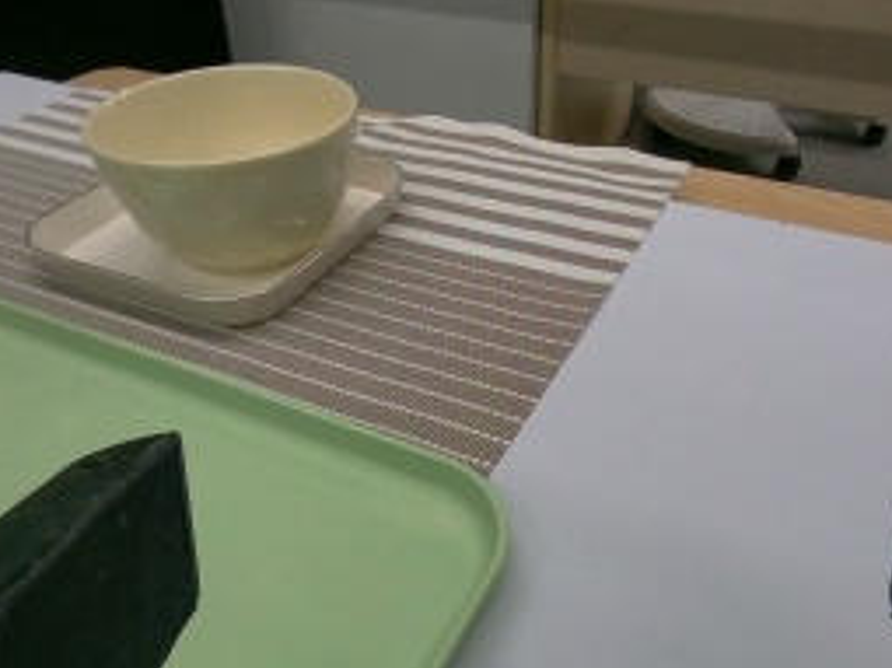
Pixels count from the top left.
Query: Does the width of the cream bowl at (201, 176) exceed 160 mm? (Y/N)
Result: N
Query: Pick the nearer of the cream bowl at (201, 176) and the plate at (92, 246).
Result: the cream bowl
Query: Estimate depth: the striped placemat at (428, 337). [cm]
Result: 32.3 cm
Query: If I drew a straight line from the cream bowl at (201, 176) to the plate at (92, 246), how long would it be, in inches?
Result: 4.7 in
